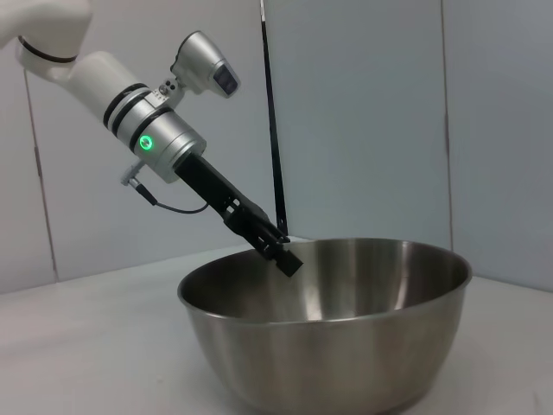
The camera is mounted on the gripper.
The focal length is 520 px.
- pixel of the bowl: (346, 347)
